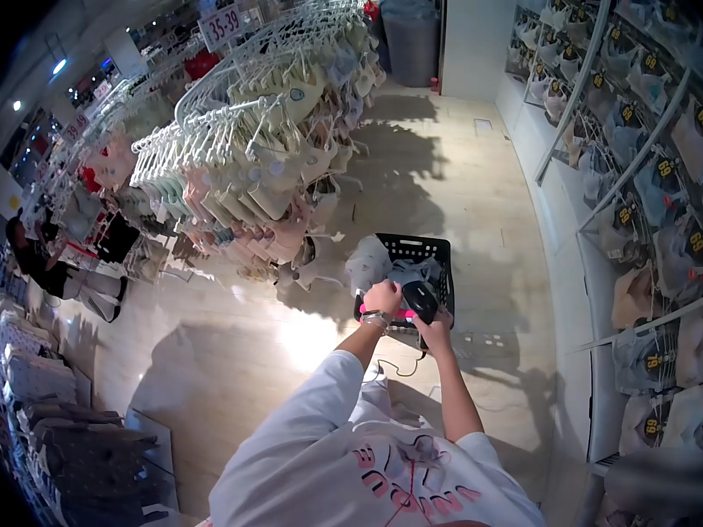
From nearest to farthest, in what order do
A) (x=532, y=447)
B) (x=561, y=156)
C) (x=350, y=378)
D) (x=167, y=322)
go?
(x=350, y=378), (x=532, y=447), (x=561, y=156), (x=167, y=322)

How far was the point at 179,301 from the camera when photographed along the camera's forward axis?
1.74 metres

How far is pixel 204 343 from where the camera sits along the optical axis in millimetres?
1613

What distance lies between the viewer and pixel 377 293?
0.64 metres

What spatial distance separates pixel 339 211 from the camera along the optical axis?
6.082ft

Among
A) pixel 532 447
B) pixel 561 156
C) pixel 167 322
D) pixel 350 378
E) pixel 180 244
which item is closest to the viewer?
pixel 350 378

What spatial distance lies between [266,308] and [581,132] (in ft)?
7.28

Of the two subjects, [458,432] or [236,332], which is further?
[236,332]

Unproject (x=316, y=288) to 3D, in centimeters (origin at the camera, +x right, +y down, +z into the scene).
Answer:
(-21.2, 15.0, 163.3)

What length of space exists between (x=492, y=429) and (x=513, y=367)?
39.4 cm

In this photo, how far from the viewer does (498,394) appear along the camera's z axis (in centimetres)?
124.7

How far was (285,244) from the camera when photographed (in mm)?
994

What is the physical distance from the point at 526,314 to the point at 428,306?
3.819 feet

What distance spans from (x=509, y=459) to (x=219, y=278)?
218.9 centimetres

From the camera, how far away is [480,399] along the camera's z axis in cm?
128.5

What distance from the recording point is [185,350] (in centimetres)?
161.0

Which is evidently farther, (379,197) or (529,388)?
(379,197)

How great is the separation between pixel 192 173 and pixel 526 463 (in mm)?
2062

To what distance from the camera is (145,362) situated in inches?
61.68

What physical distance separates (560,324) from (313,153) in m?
1.61

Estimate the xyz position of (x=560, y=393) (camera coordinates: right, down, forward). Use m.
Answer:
(1.172, 0.735, 1.056)

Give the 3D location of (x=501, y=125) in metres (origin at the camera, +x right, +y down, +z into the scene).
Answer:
(1.348, -1.291, 1.970)

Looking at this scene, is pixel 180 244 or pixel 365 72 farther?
pixel 180 244
